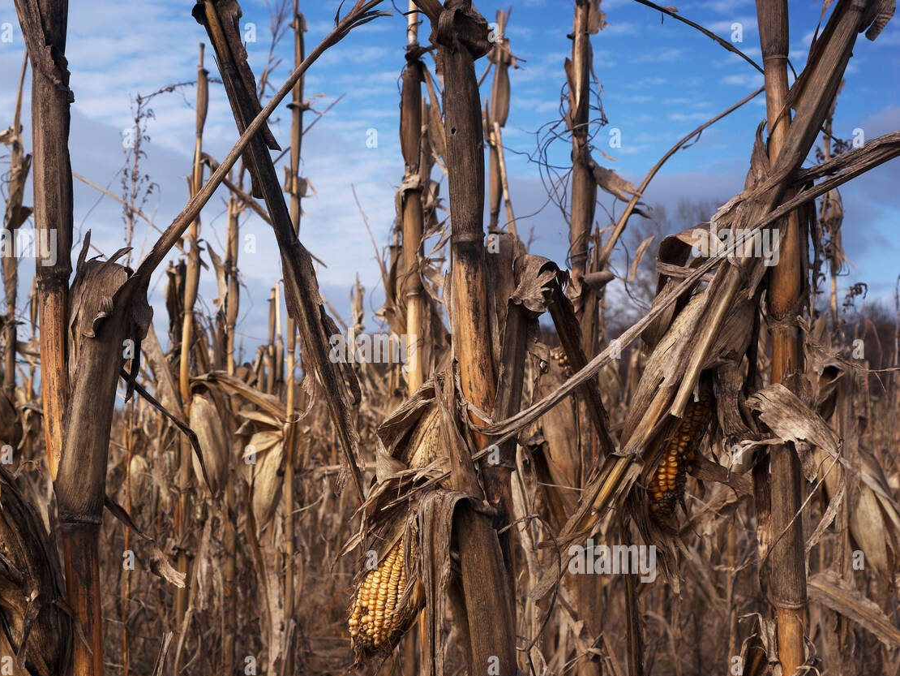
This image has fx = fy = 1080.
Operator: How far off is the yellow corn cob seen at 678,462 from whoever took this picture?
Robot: 80.6 centimeters
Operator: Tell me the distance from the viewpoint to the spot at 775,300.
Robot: 81.1 centimeters
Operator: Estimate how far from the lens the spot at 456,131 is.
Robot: 70.7 centimeters
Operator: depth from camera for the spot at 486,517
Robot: 69.2 centimeters
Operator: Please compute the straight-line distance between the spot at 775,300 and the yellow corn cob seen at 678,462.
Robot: 14.2 centimeters
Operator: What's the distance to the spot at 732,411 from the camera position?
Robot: 79.9 centimeters
